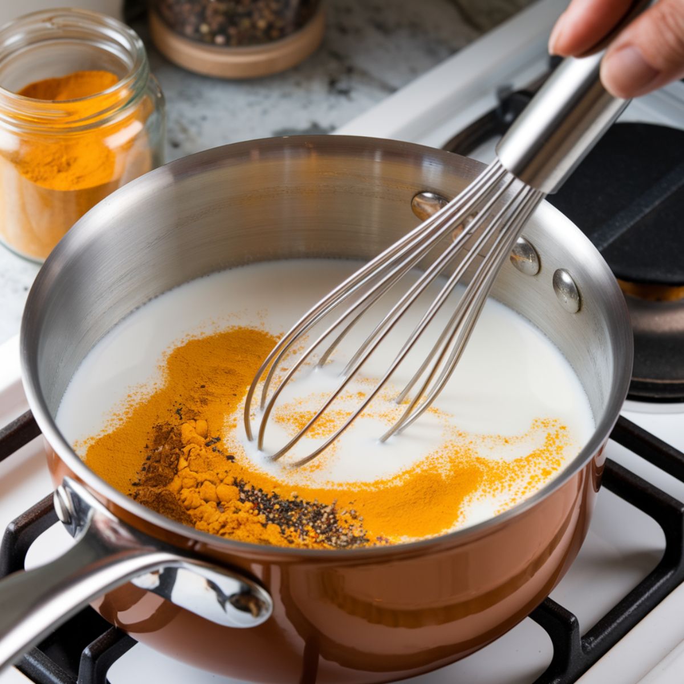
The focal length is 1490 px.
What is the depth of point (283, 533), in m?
0.483
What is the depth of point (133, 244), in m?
0.552
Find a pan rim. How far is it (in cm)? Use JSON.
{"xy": [266, 550], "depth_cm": 40.7}
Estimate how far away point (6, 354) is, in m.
0.578
